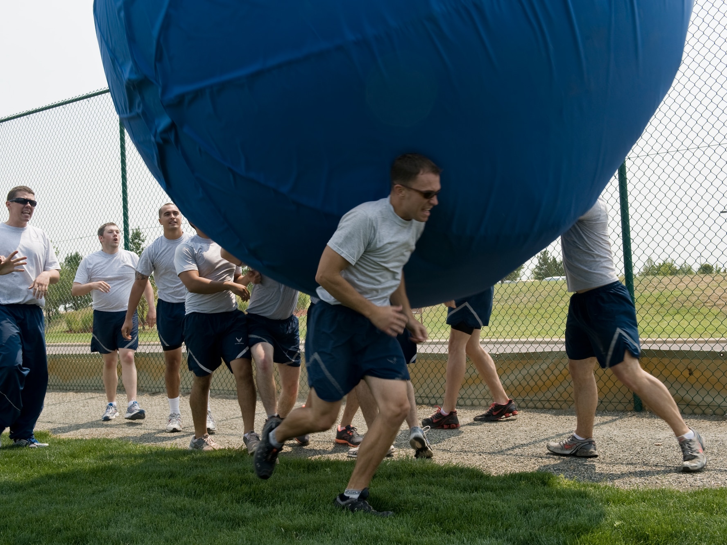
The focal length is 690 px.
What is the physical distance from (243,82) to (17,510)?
2.47 metres

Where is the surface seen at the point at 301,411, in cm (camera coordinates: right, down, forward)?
(-30, 68, 337)

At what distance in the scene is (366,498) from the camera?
3.21 metres

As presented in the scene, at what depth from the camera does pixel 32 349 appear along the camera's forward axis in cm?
514

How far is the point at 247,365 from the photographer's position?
479 centimetres

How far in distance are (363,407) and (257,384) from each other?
736mm

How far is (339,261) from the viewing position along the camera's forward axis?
9.12ft

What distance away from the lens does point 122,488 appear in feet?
12.2

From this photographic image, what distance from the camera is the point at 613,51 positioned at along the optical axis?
246cm

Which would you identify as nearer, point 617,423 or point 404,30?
point 404,30

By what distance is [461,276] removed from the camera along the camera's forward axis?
291cm

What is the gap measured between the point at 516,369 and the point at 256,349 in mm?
2543

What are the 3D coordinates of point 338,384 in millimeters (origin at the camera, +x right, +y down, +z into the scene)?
(-118, 519, 3196)

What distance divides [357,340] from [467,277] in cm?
62

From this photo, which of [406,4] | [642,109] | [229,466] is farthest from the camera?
[229,466]

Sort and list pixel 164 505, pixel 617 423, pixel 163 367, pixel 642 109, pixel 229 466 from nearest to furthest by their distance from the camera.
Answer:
pixel 642 109 < pixel 164 505 < pixel 229 466 < pixel 617 423 < pixel 163 367

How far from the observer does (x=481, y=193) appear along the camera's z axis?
2511mm

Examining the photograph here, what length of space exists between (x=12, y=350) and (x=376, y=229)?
11.4 feet

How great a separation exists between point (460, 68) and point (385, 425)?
1.63m

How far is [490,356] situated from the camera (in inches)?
244

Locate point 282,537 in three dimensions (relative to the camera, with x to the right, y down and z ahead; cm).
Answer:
(-33, 109, 285)

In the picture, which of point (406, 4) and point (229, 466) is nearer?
point (406, 4)

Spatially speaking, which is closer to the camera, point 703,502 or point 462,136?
point 462,136
